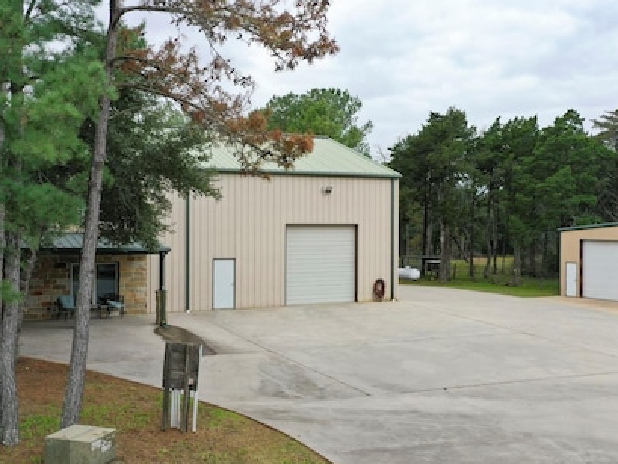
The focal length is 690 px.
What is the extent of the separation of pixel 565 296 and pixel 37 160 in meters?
23.4

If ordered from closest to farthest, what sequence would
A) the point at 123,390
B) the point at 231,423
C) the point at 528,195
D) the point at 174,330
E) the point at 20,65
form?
the point at 20,65
the point at 231,423
the point at 123,390
the point at 174,330
the point at 528,195

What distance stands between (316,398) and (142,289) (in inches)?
418

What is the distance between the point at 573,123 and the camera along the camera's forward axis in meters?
40.3

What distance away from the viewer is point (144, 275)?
19591 millimetres

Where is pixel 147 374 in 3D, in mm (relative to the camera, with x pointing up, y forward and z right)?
(-2379, 11698, -2697)

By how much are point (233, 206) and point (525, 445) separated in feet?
47.0

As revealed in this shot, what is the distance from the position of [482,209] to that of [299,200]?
25954 mm

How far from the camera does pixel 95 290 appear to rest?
19136 mm

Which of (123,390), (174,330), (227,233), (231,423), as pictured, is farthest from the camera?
(227,233)

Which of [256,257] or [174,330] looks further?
[256,257]

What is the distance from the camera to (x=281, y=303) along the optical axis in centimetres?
2154

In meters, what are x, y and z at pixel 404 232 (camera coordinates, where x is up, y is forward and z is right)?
(0.00, 49.96, 6.99)

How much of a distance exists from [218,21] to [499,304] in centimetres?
1716

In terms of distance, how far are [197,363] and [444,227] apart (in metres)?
31.0

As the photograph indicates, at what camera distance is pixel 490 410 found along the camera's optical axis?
9.22 metres

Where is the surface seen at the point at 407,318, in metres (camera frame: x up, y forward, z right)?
(-2.38, 18.80, 2.71)

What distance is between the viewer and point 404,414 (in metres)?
9.00

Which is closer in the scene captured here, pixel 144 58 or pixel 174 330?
pixel 144 58

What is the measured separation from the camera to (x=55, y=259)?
60.1 feet

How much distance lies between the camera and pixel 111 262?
1925cm

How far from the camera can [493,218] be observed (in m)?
42.0

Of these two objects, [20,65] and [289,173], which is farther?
[289,173]
